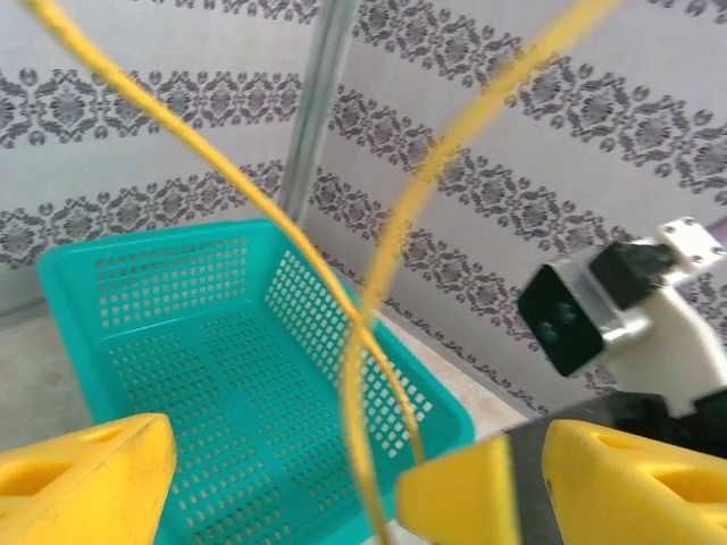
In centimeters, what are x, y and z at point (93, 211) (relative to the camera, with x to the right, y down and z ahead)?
(-29.6, -7.3, 50.0)

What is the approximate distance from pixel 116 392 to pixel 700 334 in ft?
1.461

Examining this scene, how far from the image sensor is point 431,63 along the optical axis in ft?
1.835

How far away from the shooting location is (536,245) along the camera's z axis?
55.9cm

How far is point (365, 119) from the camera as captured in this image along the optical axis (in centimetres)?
64.4

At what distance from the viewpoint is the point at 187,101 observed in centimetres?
51.7

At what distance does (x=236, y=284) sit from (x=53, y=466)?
48.8 centimetres

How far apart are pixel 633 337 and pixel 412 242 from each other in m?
0.511

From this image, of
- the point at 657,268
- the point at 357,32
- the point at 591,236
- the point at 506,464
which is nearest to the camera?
the point at 506,464

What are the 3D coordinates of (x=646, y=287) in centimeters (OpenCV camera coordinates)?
(10.0, 0.4, 15.2)

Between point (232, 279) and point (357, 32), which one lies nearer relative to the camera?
point (232, 279)

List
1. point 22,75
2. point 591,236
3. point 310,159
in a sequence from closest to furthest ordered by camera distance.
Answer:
1. point 22,75
2. point 591,236
3. point 310,159

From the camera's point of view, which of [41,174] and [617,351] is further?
[41,174]

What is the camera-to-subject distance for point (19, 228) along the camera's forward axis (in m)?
0.446

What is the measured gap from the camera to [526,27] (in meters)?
0.484

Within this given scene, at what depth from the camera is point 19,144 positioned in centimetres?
40.4

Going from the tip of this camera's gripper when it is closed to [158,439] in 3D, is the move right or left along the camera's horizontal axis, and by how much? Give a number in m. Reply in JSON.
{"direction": "left", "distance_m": 0.040}

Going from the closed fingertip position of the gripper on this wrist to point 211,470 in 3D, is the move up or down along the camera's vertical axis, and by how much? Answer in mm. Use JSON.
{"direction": "down", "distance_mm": 136}

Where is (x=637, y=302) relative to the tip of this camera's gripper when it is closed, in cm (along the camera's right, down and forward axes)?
(9.9, -2.5, 6.3)

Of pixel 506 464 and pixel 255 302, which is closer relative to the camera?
pixel 506 464

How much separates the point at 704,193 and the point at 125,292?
0.595 metres

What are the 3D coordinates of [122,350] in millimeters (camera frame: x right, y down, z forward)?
(-242, 77, 460)

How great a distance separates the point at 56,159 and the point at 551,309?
473 mm

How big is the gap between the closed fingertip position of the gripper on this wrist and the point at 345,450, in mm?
377

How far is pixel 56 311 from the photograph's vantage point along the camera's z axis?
13.75 inches

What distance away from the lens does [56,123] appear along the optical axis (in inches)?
16.50
